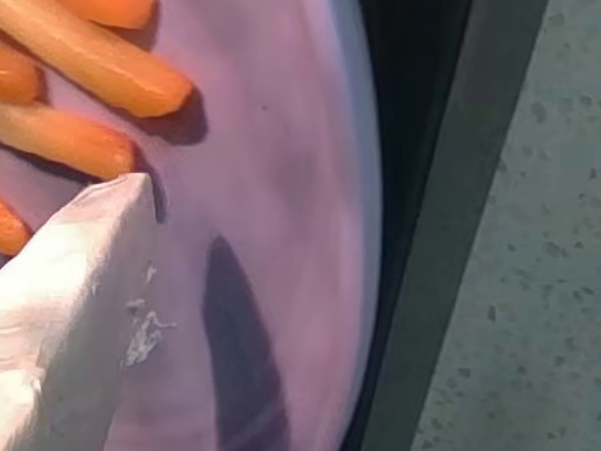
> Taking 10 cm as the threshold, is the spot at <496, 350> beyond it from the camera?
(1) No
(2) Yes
2
